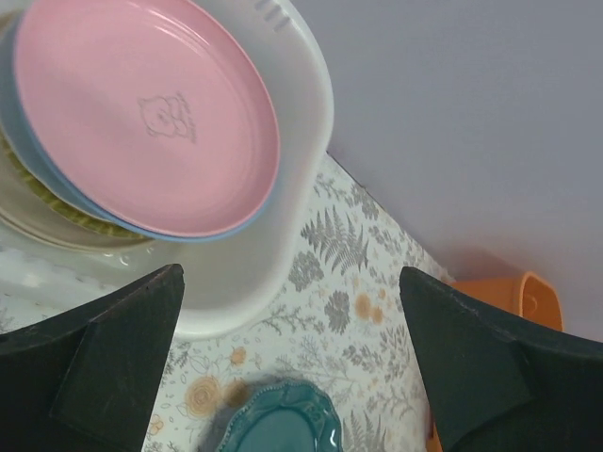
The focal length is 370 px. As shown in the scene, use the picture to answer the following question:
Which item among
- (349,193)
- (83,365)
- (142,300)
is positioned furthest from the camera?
(349,193)

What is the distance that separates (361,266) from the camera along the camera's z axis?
23.15 inches

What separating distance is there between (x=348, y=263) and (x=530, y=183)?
282 mm

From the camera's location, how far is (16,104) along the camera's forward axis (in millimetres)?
229

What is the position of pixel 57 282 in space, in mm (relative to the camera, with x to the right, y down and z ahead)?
(-120, 27, 185)

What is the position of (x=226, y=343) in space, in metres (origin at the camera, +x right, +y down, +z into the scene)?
(-0.074, 0.124, 0.403)

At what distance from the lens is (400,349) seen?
637mm

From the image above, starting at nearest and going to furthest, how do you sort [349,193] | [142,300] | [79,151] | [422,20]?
[142,300] < [79,151] < [422,20] < [349,193]

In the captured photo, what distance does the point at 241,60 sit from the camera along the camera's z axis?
0.330 meters

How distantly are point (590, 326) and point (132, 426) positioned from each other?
102.7 cm

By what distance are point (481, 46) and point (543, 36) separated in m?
0.052

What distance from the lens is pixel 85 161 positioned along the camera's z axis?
0.760 feet

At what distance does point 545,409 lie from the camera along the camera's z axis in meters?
0.064

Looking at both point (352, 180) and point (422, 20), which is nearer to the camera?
point (422, 20)

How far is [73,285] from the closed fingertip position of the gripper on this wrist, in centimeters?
12.1

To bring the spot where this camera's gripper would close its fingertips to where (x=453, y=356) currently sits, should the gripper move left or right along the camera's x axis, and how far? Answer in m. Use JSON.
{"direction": "right", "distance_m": 0.045}

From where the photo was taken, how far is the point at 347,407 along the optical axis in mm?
523

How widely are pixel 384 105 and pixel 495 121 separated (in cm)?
13.4

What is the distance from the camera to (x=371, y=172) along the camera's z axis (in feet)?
1.943

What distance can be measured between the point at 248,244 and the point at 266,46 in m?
0.181

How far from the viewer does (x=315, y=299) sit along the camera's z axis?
0.506m

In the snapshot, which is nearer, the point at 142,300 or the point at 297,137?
the point at 142,300

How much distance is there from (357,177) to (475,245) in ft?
0.922

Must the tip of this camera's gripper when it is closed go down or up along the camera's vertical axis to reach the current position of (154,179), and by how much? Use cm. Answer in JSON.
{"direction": "up", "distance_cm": 5.4}

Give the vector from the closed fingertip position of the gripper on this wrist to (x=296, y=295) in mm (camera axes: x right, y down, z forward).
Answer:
(4, 68, 333)

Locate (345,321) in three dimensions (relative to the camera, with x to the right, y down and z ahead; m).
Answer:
(0.075, 0.135, 0.543)

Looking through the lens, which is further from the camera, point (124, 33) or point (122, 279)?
point (122, 279)
